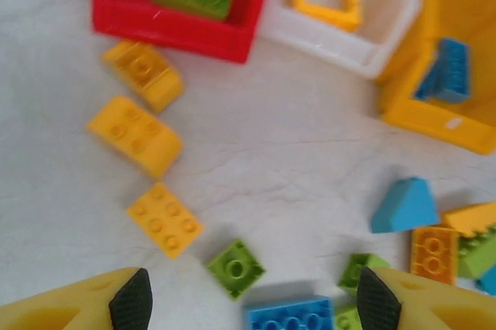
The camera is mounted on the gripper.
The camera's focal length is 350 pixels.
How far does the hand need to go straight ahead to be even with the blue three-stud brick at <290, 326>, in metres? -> That'd be 0.102 metres.
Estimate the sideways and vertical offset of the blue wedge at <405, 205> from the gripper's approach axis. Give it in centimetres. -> To line the gripper up with the blue wedge at <405, 205> in its own frame, it should move 12.7 centimetres to the right and 9.2 centimetres down.
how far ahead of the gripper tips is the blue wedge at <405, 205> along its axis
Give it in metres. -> Roughly 0.172 metres.
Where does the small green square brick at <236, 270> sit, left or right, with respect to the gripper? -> For the small green square brick at <236, 270>, it's left.
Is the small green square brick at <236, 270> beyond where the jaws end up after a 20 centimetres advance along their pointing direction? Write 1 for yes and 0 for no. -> 0
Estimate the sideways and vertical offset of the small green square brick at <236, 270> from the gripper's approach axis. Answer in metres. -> The in-plane displacement from the gripper axis to the small green square brick at <236, 270> amounts to 0.011 metres to the left and 0.112 metres down.
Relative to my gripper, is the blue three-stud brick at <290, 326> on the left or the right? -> Looks like right.
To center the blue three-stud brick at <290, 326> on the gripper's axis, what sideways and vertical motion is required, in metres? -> The sideways and vertical offset from the gripper's axis to the blue three-stud brick at <290, 326> is 0.027 metres to the right and 0.149 metres down.
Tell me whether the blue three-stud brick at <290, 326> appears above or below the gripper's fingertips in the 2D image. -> The blue three-stud brick at <290, 326> appears below the gripper's fingertips in the 2D image.
